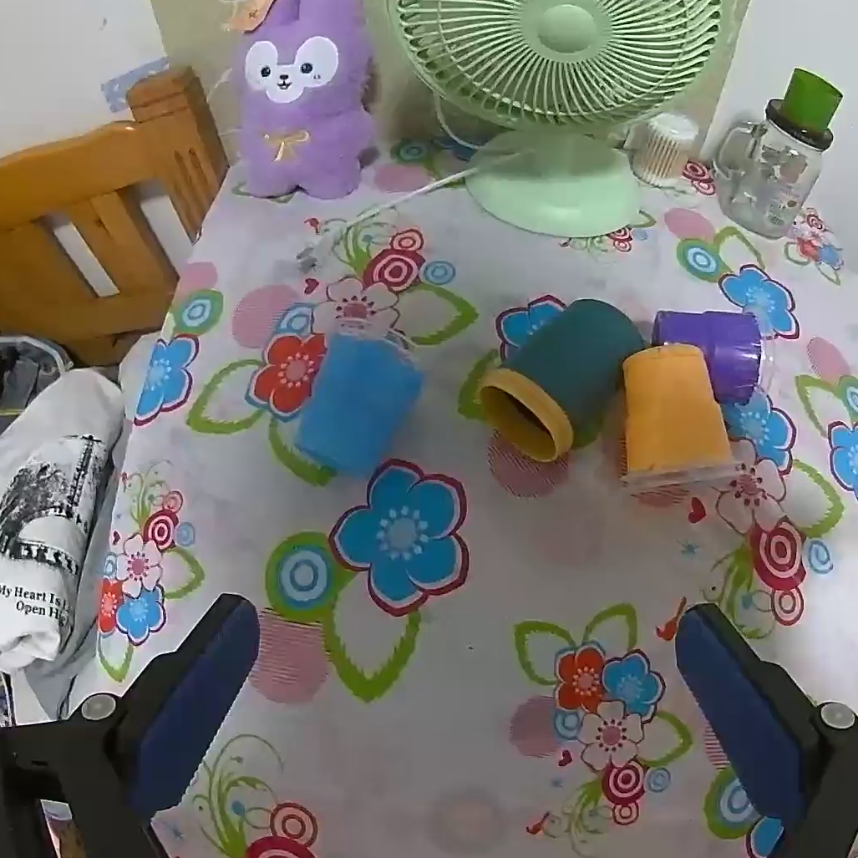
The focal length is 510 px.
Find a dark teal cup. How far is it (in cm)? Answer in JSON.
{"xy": [561, 385], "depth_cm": 29.6}
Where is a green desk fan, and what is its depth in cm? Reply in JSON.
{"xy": [556, 38], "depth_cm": 22.4}
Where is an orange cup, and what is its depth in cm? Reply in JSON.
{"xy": [672, 409], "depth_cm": 27.8}
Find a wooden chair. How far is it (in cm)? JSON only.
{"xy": [68, 222], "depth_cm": 49.8}
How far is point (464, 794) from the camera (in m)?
0.248
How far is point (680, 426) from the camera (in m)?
0.275
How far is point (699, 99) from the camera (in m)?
0.429
